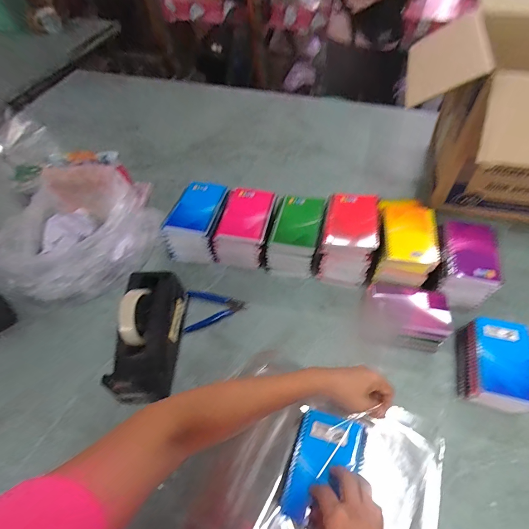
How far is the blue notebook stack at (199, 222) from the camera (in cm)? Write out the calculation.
Opposite edges: (200, 182), (183, 262)
Real span ≈ 17.3 cm
Apparent span = sqrt((200 - 183)^2 + (262 - 182)^2) = 82 px
Focal length ≈ 300 px
Depth = focal length * real span / apparent span = 300 * 17.3 / 82 = 63.3 cm
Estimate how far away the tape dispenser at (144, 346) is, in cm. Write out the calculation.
Opposite edges: (160, 271), (132, 404)
Real span ≈ 22.5 cm
Apparent span = sqrt((160 - 132)^2 + (404 - 271)^2) = 136 px
Depth = focal length * real span / apparent span = 300 * 22.5 / 136 = 49.6 cm
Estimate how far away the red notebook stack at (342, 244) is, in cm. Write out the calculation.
Opposite edges: (360, 194), (337, 283)
Real span ≈ 18.4 cm
Apparent span = sqrt((360 - 337)^2 + (283 - 194)^2) = 92 px
Depth = focal length * real span / apparent span = 300 * 18.4 / 92 = 60.0 cm
